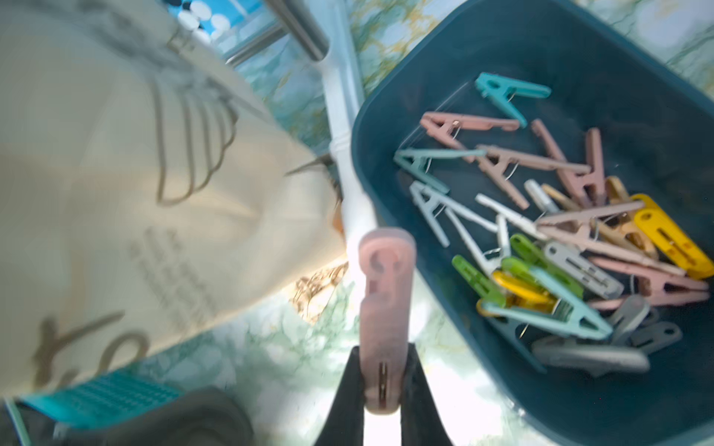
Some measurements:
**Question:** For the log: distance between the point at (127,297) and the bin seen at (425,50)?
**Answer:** Approx. 21.6 cm.

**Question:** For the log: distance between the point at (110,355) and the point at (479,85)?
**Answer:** Approx. 26.5 cm.

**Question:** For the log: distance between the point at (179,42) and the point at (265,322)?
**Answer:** Approx. 23.9 cm.

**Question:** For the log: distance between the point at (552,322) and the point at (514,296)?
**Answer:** Approx. 2.4 cm.

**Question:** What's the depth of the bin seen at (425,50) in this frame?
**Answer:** Approx. 18.3 cm.

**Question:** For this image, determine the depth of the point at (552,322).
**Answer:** Approx. 15.5 cm.

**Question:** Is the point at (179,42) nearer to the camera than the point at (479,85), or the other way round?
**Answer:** The point at (179,42).

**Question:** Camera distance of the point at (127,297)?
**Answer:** Approx. 9.8 cm.

